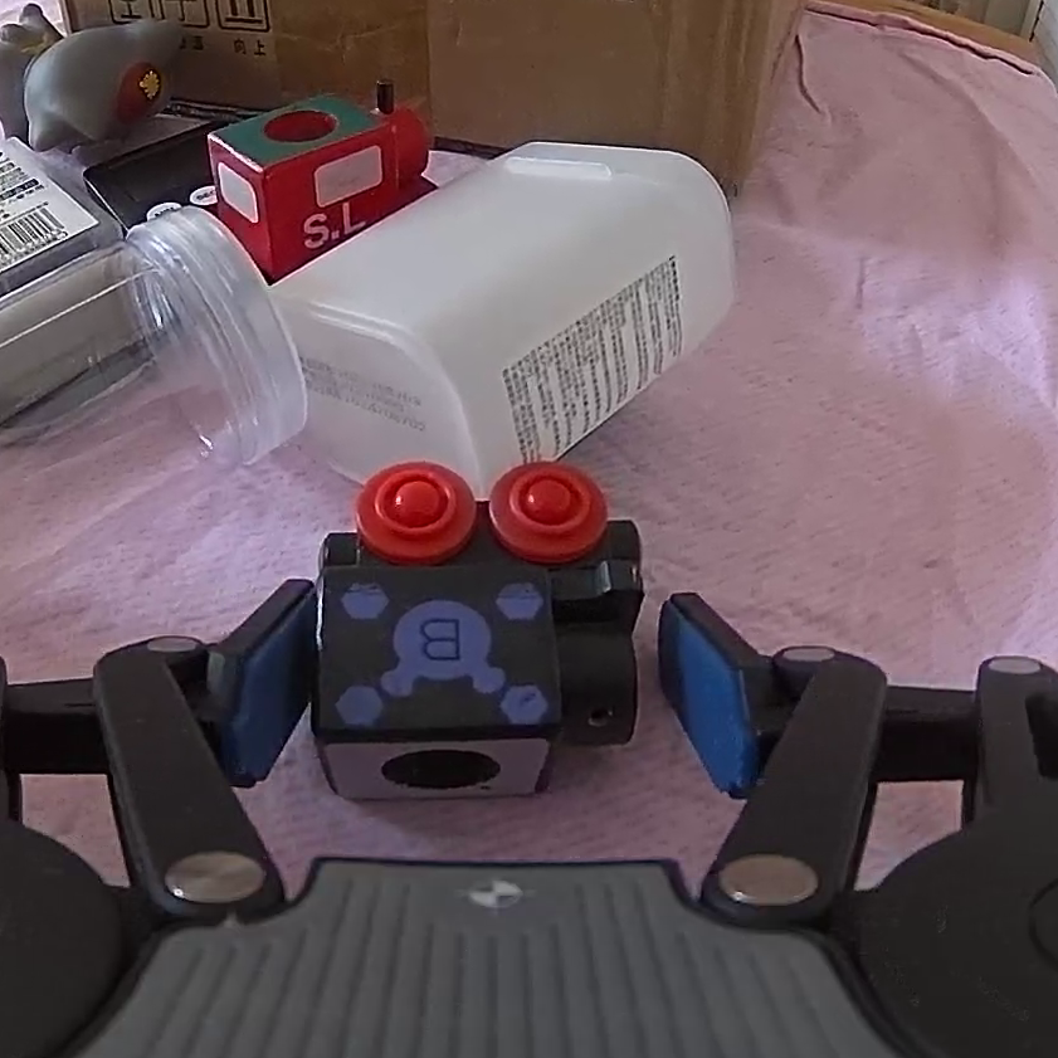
<question>On the screen, to get to the pink cloth at 903,408, which vertical direction does the toy cube at 443,666 need to take?</question>
<answer>up</answer>
<question>Relative to the frosted white container at 526,306, where is the toy cube at 443,666 along the camera's left/right, up/down and forward/back axes?</question>
<answer>left: 0.5 in, then down: 2.0 in, then back: 1.8 in</answer>
<question>What should the robot do to move the toy cube at 443,666 to where the red toy train at 317,186 is? Give the distances along the camera's left/right, up/down and forward/back.</question>
<answer>left: 1.3 in, then up: 3.2 in, then forward: 3.3 in</answer>
<question>Horizontally, relative to the frosted white container at 526,306, is the pink cloth at 903,408 left or right in the picture?</question>
<answer>right</answer>
<question>The pink cloth at 903,408 is where the toy cube at 443,666 needs to go. Does it have to move closer to the camera or farther from the camera?</question>
<answer>farther</answer>
